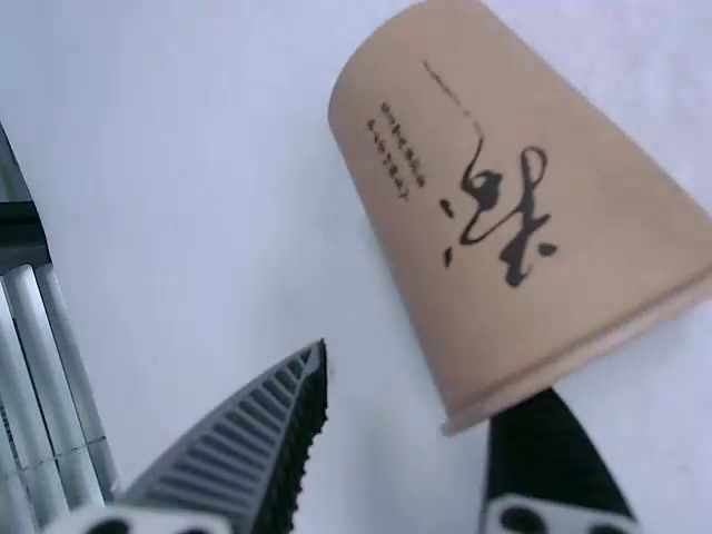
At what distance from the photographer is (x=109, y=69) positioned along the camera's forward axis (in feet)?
0.980

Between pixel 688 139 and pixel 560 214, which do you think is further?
pixel 688 139

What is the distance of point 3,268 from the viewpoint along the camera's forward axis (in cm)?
39.6

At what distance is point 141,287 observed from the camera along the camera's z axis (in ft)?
1.025

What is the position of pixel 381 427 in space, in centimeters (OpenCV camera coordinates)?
(1.0, 6.4, 20.2)

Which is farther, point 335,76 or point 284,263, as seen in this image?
point 284,263

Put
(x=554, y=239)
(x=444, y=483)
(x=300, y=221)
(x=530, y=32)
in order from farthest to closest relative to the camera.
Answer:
(x=300, y=221) > (x=444, y=483) > (x=530, y=32) > (x=554, y=239)

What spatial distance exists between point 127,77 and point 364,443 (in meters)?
0.239

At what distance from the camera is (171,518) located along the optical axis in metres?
0.074

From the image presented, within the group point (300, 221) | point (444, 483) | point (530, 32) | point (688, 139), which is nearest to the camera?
point (688, 139)

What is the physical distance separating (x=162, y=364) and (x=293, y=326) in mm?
125

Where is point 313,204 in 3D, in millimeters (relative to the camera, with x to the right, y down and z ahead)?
(-18, -27, 209)

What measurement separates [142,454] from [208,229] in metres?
0.182

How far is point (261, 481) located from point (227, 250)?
178mm

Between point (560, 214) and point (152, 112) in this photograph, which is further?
point (152, 112)

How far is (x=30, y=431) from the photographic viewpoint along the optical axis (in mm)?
376

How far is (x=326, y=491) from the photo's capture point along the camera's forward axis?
22.8cm

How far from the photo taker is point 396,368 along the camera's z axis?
19.3 centimetres

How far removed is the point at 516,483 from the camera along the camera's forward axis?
0.274 ft

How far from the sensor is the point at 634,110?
0.133 metres

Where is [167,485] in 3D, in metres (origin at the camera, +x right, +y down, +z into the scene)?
(-0.031, 0.036, 0.083)

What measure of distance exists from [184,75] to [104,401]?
0.251 metres
